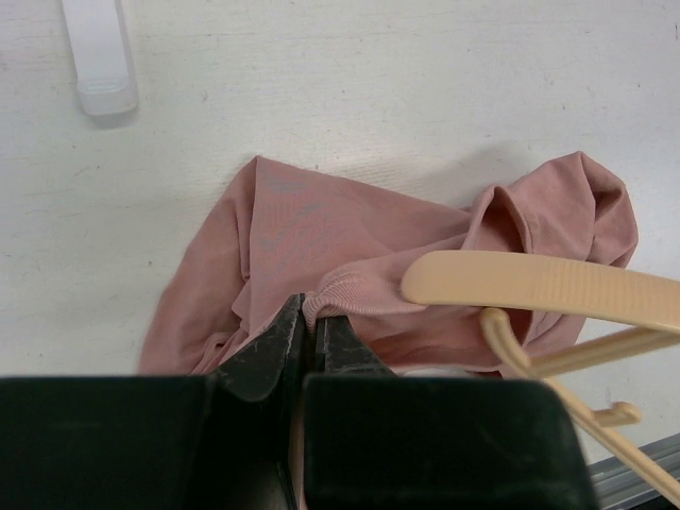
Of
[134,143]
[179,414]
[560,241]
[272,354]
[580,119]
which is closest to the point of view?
[179,414]

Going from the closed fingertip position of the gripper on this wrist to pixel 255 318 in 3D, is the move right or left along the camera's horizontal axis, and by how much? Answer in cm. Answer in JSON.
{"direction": "left", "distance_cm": 4.0}

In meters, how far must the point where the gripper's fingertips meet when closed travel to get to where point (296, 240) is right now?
0.108

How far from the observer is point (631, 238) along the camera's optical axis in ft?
0.918

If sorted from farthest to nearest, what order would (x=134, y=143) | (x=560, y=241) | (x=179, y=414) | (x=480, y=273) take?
(x=134, y=143), (x=560, y=241), (x=480, y=273), (x=179, y=414)

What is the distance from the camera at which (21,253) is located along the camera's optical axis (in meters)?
0.260

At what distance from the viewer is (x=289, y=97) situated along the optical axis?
0.296 m

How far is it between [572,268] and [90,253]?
27.2 cm

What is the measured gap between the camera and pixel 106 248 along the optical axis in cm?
27.2

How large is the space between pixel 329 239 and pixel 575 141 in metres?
0.247

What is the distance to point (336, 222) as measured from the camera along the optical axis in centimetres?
26.1

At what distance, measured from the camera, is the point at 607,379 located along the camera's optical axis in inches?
14.57

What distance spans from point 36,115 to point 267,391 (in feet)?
0.927

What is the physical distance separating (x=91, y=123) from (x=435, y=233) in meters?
0.237

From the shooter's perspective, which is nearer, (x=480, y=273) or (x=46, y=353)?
(x=480, y=273)

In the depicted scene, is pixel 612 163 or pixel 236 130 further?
pixel 612 163

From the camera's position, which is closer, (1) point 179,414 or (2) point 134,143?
(1) point 179,414

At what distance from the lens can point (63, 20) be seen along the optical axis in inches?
10.24

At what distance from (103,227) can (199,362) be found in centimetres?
10.8

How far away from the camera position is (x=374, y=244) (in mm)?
261

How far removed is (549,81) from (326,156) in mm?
204

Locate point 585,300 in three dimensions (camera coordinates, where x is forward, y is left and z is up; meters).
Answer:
(0.125, -0.077, -0.012)

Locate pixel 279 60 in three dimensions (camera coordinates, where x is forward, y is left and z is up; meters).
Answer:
(0.293, 0.037, 0.140)

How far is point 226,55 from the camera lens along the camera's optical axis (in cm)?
28.4

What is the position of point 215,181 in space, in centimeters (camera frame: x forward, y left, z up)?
(28.6, 8.0, 5.3)

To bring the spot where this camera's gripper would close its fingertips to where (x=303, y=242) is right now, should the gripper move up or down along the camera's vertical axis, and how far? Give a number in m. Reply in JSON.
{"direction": "up", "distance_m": 0.027}

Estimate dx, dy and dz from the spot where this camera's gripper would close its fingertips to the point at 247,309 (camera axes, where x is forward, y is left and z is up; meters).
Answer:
(0.110, 0.048, -0.015)
